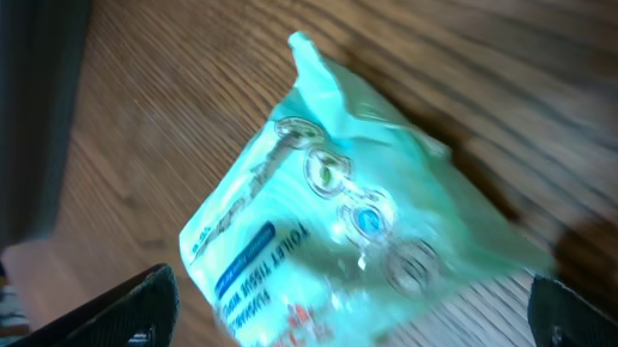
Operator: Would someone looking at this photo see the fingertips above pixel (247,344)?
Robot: Yes.
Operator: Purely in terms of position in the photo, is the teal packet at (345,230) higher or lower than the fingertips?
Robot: In the photo, the teal packet at (345,230) appears higher than the fingertips.
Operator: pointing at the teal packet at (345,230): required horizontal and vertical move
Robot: 1 millimetre left and 11 millimetres up.
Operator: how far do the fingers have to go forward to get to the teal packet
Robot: Roughly 8 millimetres ahead of the tips.
